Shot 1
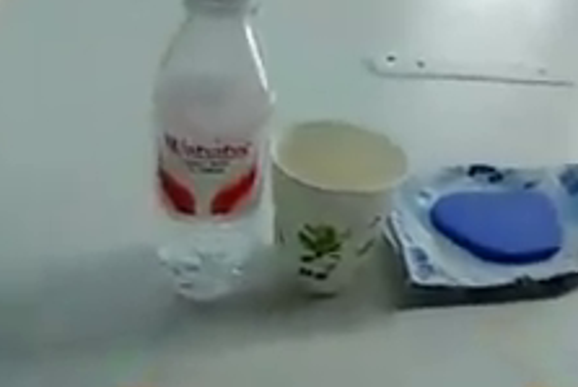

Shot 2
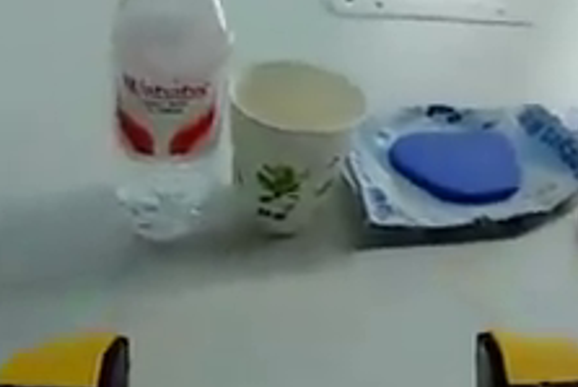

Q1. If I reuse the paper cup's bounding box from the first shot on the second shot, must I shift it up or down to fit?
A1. Up

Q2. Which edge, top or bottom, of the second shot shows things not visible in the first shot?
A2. Bottom

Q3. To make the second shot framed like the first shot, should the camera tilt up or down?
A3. Up

